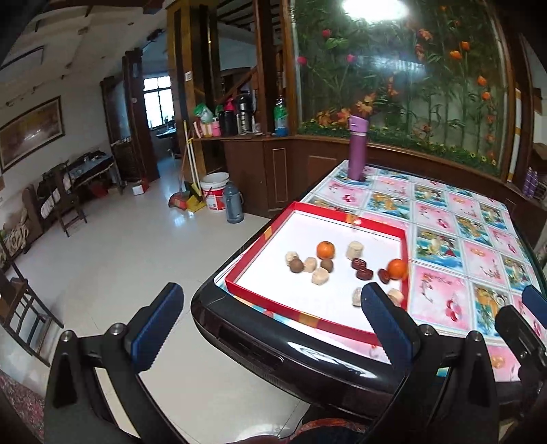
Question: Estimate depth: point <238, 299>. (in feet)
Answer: 1.0 ft.

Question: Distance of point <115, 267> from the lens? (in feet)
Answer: 4.6 ft.

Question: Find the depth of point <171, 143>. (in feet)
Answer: 12.8 ft.

